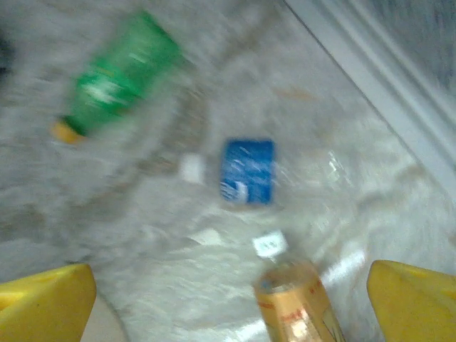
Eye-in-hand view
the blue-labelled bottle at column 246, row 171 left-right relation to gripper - right
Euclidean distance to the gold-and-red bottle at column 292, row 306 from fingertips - 175 mm
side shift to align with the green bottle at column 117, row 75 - left 109 mm
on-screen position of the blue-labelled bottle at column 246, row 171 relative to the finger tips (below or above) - above
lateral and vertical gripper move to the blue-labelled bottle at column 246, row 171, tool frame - right 15 mm / down 33 mm
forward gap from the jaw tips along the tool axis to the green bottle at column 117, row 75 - 217 mm
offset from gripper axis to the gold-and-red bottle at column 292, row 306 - right 54 mm / down 135 mm
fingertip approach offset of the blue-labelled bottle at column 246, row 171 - 153 mm
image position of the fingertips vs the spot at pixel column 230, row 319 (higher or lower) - higher
